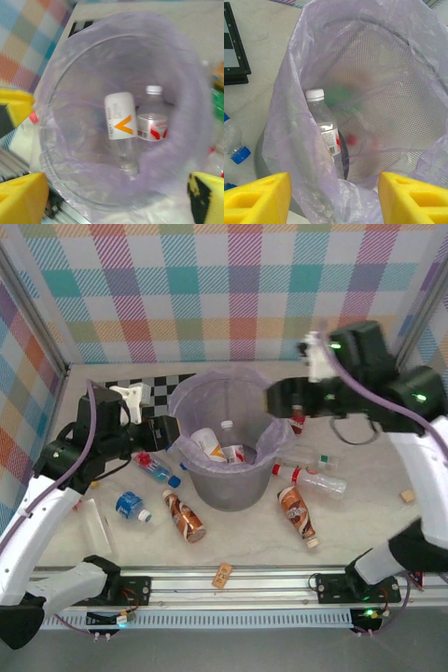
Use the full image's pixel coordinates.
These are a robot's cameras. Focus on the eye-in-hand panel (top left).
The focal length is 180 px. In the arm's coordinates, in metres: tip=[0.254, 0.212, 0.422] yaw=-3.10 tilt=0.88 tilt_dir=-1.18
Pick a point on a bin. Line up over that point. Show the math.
Bin: pixel (55, 116)
Spot straight below the gripper: (180, 179)
Gap right in the picture ~ -0.179 m
Gap up in the picture ~ 0.108 m
Picture right, in the arm's axes = (cos(yaw), sin(yaw)) = (cos(-3.10), sin(-3.10)) = (-0.999, -0.042)
Picture up, in the arm's axes = (-sin(yaw), cos(yaw)) = (0.042, -0.999)
Move = gap right * picture right + gap up * picture up = -0.179 * (-0.999, -0.042) + 0.108 * (0.042, -0.999) = (0.183, -0.100) m
Goal = tip + move = (0.254, 0.212) + (0.183, -0.100) = (0.437, 0.112) m
Length of the move = sqrt(0.183**2 + (-0.100)**2) = 0.209 m
Already lined up (within 0.02 m)? 0.209 >= 0.02, so no
